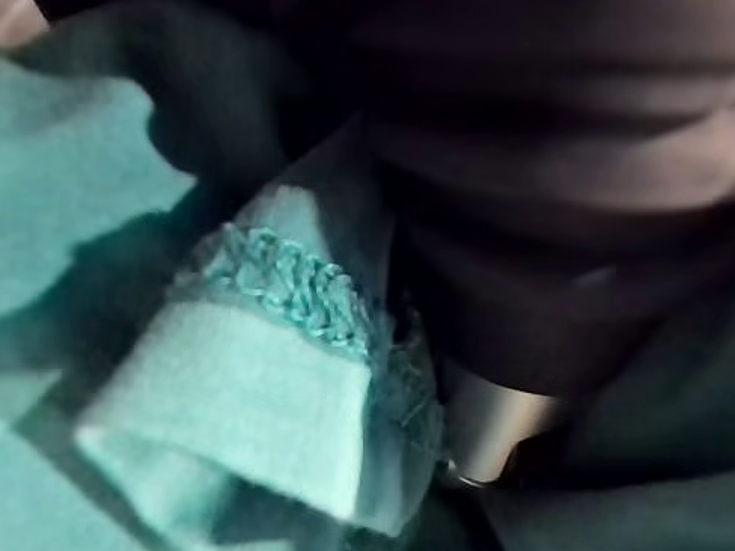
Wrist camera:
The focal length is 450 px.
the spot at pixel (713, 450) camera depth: 7 cm
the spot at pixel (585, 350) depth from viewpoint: 8 cm
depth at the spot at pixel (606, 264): 7 cm
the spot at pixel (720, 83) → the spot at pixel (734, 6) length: 1 cm
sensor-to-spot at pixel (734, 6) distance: 7 cm
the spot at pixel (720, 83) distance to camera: 7 cm
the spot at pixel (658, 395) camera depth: 8 cm
